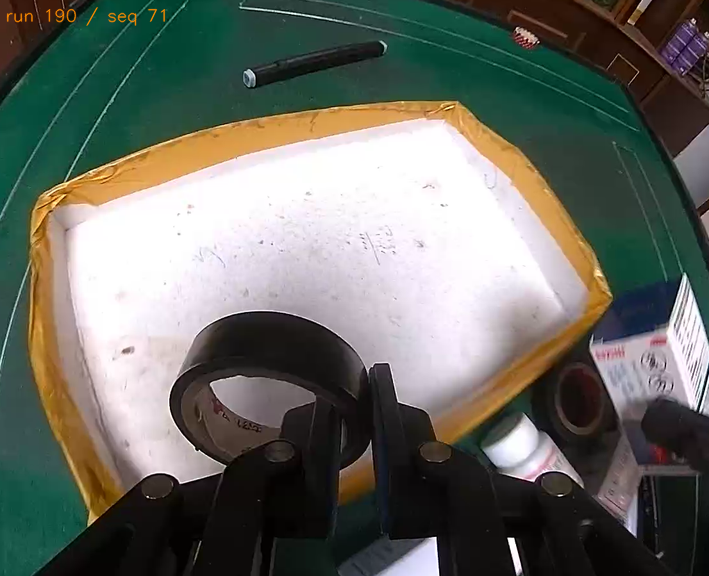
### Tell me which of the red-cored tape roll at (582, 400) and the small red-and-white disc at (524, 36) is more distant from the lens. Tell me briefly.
Looks like the small red-and-white disc.

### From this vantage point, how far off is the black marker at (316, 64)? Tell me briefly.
I'd estimate 0.295 meters.

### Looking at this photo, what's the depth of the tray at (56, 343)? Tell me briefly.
Approximately 0.144 meters.

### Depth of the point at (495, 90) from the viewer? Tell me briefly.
I'd estimate 0.360 meters.

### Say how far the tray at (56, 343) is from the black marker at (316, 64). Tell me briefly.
Just about 0.285 meters.

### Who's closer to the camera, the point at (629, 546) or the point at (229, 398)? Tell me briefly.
Should be the point at (629, 546).

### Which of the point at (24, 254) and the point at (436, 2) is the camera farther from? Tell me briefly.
Looks like the point at (436, 2).

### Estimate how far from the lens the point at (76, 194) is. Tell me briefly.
The camera is 0.173 meters from the point at (76, 194).

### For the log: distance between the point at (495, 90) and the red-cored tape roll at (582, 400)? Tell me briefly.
They're about 0.316 meters apart.

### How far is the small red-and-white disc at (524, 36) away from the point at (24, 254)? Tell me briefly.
I get 0.609 meters.

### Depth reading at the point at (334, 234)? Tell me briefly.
0.232 meters, roughly.

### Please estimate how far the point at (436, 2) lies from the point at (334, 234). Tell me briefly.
Straight line: 0.430 meters.

